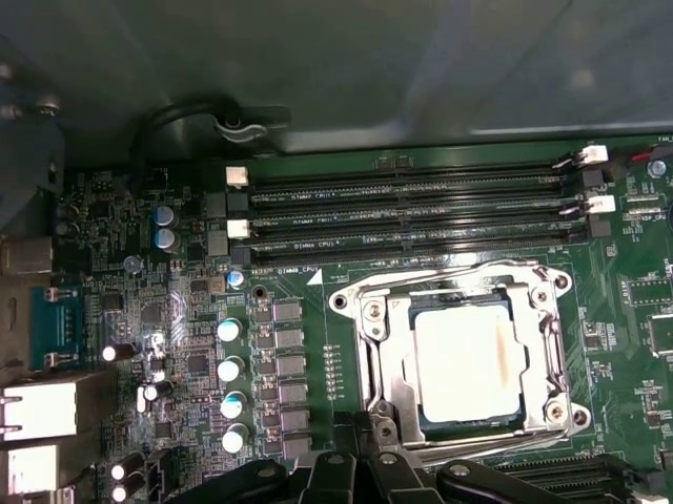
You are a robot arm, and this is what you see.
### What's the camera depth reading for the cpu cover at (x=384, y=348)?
0.163 meters

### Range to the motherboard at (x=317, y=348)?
0.167 meters

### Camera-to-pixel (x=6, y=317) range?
0.140 meters

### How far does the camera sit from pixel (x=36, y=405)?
0.131 meters

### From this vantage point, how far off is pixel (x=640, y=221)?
0.182 meters

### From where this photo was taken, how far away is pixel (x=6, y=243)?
0.140 meters

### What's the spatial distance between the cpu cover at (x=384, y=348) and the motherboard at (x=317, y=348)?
0.027 meters

